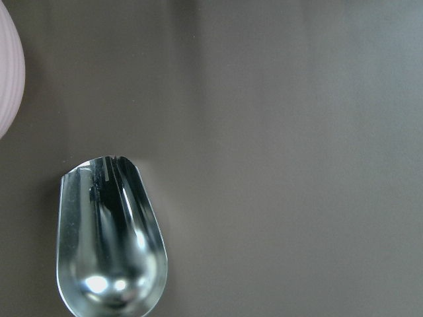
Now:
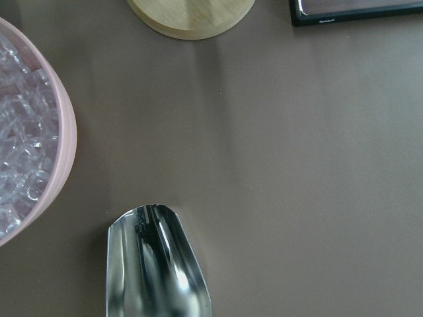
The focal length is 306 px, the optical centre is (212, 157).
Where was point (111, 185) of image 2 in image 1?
[68, 132]
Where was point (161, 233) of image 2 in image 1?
[121, 187]
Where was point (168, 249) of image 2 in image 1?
[127, 204]
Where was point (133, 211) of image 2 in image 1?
[91, 162]
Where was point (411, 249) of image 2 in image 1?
[383, 219]
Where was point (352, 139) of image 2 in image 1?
[335, 99]
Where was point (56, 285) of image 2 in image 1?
[8, 235]
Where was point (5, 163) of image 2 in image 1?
out of view
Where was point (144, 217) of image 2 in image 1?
[103, 169]
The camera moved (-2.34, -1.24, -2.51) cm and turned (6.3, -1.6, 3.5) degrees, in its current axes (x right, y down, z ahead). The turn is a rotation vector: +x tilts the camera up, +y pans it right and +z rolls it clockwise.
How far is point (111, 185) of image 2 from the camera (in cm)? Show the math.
Same point in image 1: (68, 132)
Lens distortion: small
Corrected for the turn = (68, 132) rotated by (-6.3, 1.6, -3.5) degrees = (78, 174)
Disparity in x = 78 − 111 = -33 px
Pixels from centre = 78 − 212 = -134 px
Depth = (focal length × move right − pixels from centre × move ahead) / disparity = (306 × (-2.34) − (-134) × (-2.51)) / (-33) = (-716.04 − 336.34) / (-33) = -1052.38 / (-33) = 31.9 cm
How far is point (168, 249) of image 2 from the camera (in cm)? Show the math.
Same point in image 1: (127, 204)
Lens distortion: small
Corrected for the turn = (127, 204) rotated by (-6.3, 1.6, -3.5) degrees = (138, 244)
Disparity in x = 138 − 168 = -30 px
Pixels from centre = 138 − 212 = -74 px
Depth = (focal length × move right − pixels from centre × move ahead) / disparity = (306 × (-2.34) − (-74) × (-2.51)) / (-30) = (-716.04 − 185.74) / (-30) = -901.78 / (-30) = 30.1 cm
